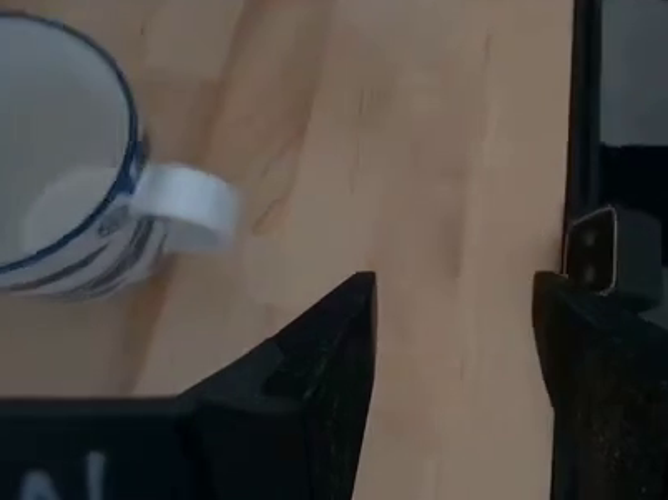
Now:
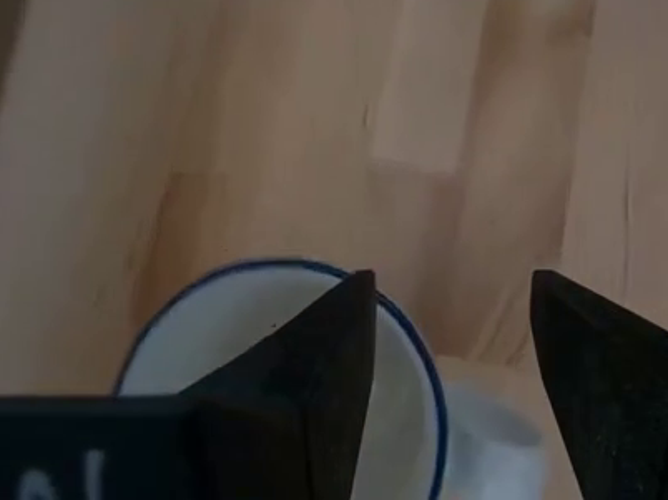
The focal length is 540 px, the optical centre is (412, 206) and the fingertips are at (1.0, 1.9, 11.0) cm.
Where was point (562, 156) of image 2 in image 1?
[310, 75]
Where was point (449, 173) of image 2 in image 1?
[213, 79]
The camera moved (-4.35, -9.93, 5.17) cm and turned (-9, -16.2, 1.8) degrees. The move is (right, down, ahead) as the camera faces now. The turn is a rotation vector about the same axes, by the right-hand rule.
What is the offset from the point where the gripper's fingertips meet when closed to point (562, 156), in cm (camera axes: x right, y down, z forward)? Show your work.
In image 1: (310, 75)
Lens distortion: small
Without the rotation = (310, 75) rotated by (9, 16.2, -1.8) degrees = (457, -16)
Shift in y = -16 − 156 = -172 px
Pixels from centre = -16 − 206 = -222 px
Depth = (focal length × move down − pixels from centre × move ahead) / shift = (540 × (-9.93) − (-222) × 5.17) / (-172) = (-5362.2 − (-1147.74)) / (-172) = -4214.46 / (-172) = 24.5 cm
Right of the camera = (x − centre x) × depth / focal length = (562 − 412) × 24.5 / 540 = 6.8 cm
Down from the camera = (y − centre y) × depth / focal length = (156 − 206) × 24.5 / 540 = -2.3 cm
From the fingertips = (right, down, depth) − fingertips = (6.8, -2.3, 24.5) − (1.0, 1.9, 11.0) = (5.8, -4.2, 13.5) cm
Between the fingers? no
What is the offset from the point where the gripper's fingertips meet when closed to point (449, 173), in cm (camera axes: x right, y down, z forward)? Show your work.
In image 1: (213, 79)
Lens distortion: small
Without the rotation = (213, 79) rotated by (9, 16.2, -1.8) degrees = (364, 0)
Shift in y = 0 − 173 = -173 px
Pixels from centre = 0 − 206 = -206 px
Depth = (focal length × move down − pixels from centre × move ahead) / shift = (540 × (-9.93) − (-206) × 5.17) / (-173) = (-5362.2 − (-1065.02)) / (-173) = -4297.18 / (-173) = 24.8 cm
Right of the camera = (x − centre x) × depth / focal length = (449 − 412) × 24.8 / 540 = 1.7 cm
Down from the camera = (y − centre y) × depth / focal length = (173 − 206) × 24.8 / 540 = -1.5 cm
From the fingertips = (right, down, depth) − fingertips = (1.7, -1.5, 24.8) − (1.0, 1.9, 11.0) = (0.7, -3.4, 13.8) cm
Between the fingers? no
